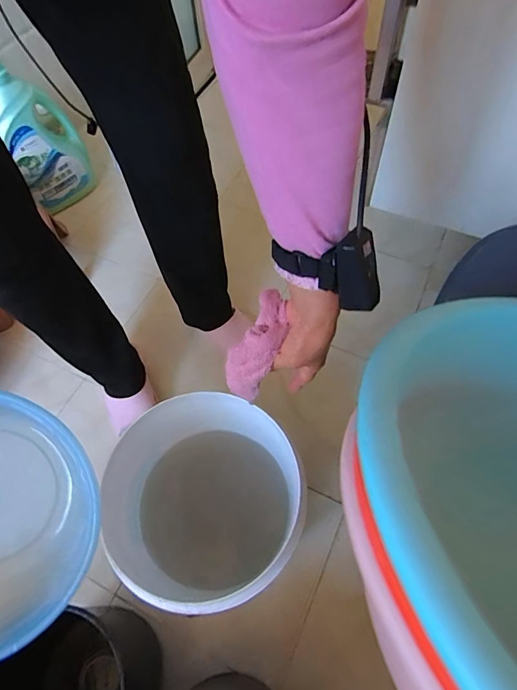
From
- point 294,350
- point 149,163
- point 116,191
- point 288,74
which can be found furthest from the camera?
point 116,191

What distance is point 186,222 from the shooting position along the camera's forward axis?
2.208 feet

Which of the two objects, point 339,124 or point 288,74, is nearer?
point 288,74

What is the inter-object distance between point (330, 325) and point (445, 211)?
31.0 cm

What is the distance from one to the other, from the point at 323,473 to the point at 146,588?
43.1 cm

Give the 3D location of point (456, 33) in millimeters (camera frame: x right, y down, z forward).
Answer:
(220, -346, 454)

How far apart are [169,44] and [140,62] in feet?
0.131

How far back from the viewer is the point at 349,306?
0.367 m

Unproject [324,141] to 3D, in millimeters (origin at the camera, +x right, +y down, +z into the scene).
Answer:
(47, -146, 293)

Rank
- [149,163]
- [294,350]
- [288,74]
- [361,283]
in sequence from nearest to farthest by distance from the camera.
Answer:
[288,74] < [361,283] < [294,350] < [149,163]

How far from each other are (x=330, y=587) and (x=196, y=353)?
1.872 ft

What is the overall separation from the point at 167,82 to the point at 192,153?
91mm

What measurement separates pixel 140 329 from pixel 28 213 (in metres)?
0.503

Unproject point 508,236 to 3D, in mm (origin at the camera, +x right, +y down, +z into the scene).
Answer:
(287, -124, 469)

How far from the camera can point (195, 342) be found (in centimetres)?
101.1

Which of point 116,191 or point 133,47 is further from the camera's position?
point 116,191

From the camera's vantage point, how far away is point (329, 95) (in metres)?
0.271

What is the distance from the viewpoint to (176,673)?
0.621m

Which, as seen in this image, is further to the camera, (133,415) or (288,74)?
(133,415)

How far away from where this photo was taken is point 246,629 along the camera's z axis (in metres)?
0.661

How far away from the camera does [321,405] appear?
0.882 m

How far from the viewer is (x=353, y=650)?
62.5 cm

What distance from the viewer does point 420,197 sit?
607 mm
